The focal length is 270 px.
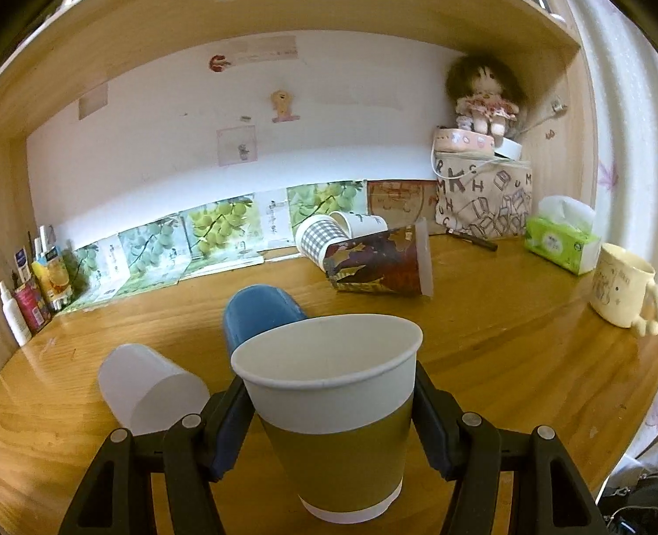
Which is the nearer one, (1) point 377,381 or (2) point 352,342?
(1) point 377,381

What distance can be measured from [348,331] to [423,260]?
17.2cm

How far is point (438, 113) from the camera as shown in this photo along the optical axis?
0.502 m

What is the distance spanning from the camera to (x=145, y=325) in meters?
0.298

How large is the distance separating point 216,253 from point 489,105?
636 mm

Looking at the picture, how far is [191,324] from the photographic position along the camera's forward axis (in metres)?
0.291

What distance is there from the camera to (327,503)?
3.16 inches

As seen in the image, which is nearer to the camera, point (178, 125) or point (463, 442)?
point (463, 442)

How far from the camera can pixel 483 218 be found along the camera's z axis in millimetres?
453

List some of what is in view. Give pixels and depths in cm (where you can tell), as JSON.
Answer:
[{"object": "dark patterned cup", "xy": [378, 263], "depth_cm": 27.6}, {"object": "wooden desk", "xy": [504, 349], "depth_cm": 20.3}, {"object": "cream mug", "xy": [617, 288]}, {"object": "checked paper cup", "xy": [317, 242], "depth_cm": 36.1}]

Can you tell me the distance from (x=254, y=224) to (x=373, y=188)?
0.823 ft

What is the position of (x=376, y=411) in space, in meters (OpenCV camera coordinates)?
(0.014, 0.042, 0.071)

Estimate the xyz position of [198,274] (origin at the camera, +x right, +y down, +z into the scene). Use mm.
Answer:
(-226, 8, 432)

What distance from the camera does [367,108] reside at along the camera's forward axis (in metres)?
0.475

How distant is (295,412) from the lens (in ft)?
0.230

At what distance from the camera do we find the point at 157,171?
16.91 inches

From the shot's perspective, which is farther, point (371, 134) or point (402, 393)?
point (371, 134)

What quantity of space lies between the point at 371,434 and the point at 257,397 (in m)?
0.038
